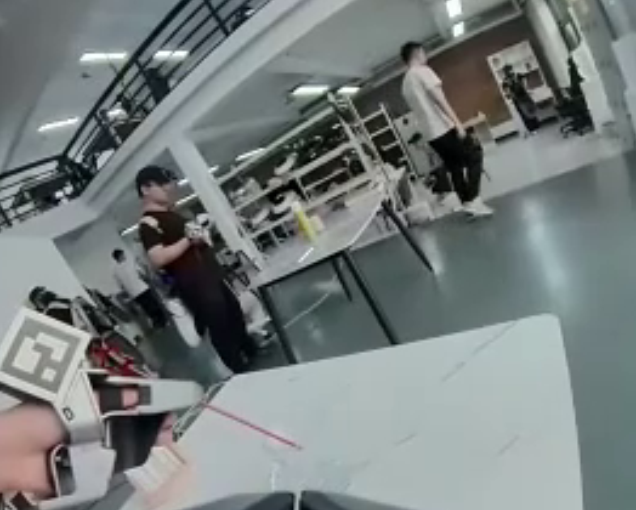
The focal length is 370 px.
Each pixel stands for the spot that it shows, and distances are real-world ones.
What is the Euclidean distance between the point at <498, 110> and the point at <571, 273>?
Roughly 456 cm.
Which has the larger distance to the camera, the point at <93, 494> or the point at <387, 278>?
The point at <387, 278> is further away.
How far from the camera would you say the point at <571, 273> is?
Somewhere near 191 cm.
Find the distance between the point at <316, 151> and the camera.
About 445 cm from the camera.
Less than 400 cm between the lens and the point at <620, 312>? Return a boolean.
True
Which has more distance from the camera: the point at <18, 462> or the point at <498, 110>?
I'd go with the point at <498, 110>.
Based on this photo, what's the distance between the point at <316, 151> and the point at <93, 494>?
Roughly 446 cm.
